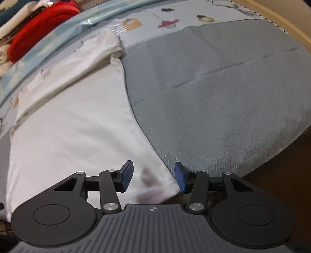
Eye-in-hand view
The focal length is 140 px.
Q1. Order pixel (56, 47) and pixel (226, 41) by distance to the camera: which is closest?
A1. pixel (226, 41)

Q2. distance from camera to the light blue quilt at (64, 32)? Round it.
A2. 22 inches

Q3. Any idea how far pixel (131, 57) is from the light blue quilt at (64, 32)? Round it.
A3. 25 inches

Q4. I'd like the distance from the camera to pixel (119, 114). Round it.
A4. 10 inches

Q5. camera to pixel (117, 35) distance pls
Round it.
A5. 16 inches

